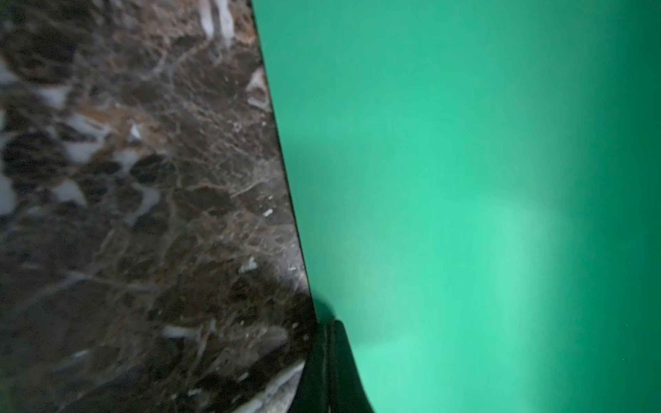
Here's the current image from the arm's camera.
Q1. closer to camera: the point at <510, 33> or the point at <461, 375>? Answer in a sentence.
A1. The point at <510, 33> is closer to the camera.

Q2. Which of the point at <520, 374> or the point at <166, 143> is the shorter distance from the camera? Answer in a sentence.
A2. The point at <166, 143> sits closer.

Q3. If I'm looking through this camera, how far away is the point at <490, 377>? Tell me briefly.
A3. Maybe 11.1 centimetres.

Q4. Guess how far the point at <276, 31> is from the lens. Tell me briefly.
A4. 7.1 centimetres or so.

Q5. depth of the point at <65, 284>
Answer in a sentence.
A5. It's roughly 6.2 centimetres from the lens.

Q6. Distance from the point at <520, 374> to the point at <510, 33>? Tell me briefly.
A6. Around 14.1 centimetres.

